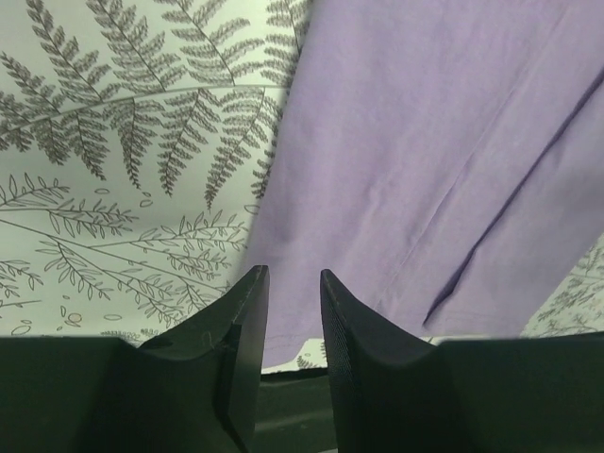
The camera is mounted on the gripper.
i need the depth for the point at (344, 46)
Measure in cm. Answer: 13.9 cm
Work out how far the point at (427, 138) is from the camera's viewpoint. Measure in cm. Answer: 17.4 cm
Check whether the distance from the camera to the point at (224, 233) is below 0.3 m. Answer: yes
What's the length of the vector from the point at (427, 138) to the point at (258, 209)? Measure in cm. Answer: 8.6 cm
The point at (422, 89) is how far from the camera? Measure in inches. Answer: 6.2 in
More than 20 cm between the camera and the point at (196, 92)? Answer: no
